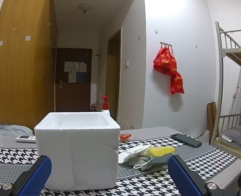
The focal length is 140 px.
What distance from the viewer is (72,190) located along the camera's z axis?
26.9 centimetres

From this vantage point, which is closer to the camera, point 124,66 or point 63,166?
point 63,166

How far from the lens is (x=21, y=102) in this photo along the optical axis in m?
1.256

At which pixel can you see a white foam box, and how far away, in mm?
(77,152), 262 mm

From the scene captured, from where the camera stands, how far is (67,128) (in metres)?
0.254

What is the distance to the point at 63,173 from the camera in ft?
0.847

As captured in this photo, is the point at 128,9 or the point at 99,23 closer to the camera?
the point at 128,9

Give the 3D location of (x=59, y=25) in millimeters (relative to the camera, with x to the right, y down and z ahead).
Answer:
(-1575, -1989, 3150)

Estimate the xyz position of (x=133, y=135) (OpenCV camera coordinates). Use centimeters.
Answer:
(6.7, 18.9, 69.8)

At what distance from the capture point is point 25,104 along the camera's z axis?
127.7cm

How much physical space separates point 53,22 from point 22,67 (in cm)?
168.5

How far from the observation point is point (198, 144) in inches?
22.09

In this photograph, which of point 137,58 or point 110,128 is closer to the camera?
point 110,128

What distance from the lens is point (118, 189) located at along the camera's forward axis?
0.957 ft

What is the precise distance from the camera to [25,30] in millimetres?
1181

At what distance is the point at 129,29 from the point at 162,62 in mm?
874

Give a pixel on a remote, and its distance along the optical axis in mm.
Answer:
(26, 138), 509 mm

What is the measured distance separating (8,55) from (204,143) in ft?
6.180

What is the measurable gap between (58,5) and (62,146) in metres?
2.910
